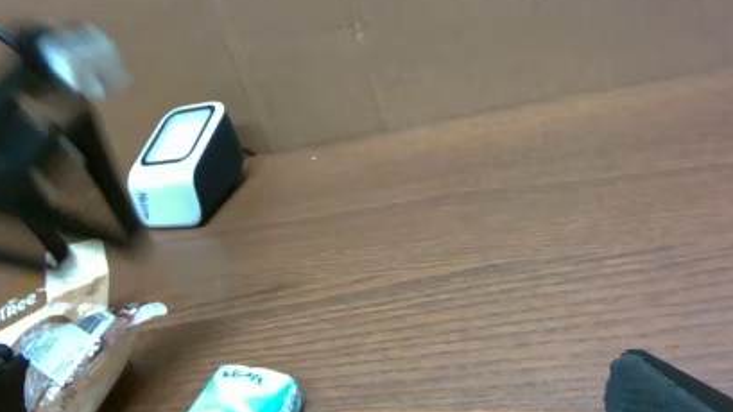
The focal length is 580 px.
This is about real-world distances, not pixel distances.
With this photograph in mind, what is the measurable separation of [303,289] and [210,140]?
8.69 inches

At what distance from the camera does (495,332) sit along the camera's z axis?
353 mm

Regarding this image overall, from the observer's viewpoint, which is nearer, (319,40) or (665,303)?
(665,303)

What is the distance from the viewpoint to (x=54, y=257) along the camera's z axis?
334 mm

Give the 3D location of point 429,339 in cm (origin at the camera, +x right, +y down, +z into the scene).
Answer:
(3.7, 8.1, 36.3)

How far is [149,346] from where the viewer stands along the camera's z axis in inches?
17.07

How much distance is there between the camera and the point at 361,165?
60.0 cm

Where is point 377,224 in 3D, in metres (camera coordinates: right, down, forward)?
(0.008, 0.015, 0.491)

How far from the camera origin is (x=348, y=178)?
584mm

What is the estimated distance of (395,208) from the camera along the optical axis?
505mm

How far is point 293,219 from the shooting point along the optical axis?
0.54 metres

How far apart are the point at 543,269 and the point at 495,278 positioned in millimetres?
31

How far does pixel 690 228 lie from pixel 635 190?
0.191 ft

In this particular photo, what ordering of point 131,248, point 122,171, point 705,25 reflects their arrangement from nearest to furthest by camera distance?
point 131,248 < point 705,25 < point 122,171

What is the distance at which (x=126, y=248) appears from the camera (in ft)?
0.94

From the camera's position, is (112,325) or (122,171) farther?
(122,171)

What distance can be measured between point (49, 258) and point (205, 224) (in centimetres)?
25.3

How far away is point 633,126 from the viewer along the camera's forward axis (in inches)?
20.16

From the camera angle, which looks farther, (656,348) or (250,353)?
(250,353)

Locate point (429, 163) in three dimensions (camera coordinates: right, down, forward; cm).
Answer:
(5.9, -4.1, 56.1)

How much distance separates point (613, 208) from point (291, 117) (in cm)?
37.8

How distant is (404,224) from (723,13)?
34.8 centimetres

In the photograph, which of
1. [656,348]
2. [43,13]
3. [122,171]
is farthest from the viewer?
[122,171]
